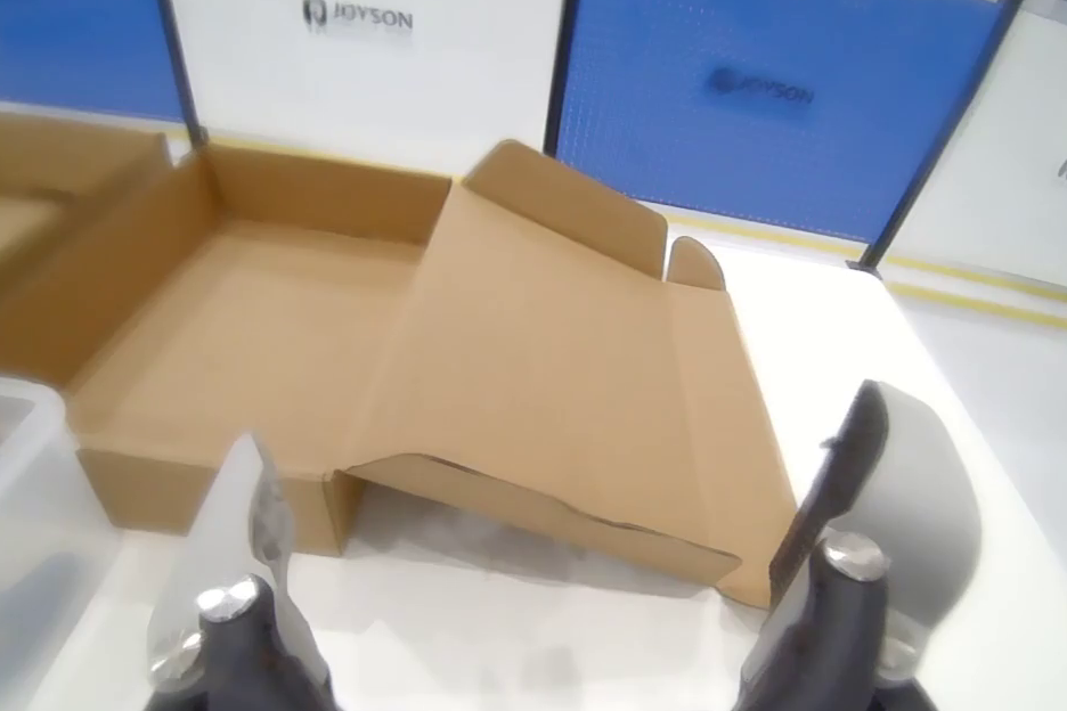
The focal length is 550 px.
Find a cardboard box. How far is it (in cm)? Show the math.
Position in the image: (491, 341)
Endpoints: (7, 297), (757, 388)
Apparent size = sqrt((757 - 7)^2 + (388 - 297)^2) = 756 px
Actual size ≈ 48.9 cm
Distance from the camera = focal length * actual size / apparent size = 550 * 48.9 / 756 = 35.6 cm
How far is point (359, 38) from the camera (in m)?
2.028
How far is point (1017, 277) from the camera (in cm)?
262.2
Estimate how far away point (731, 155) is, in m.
2.244
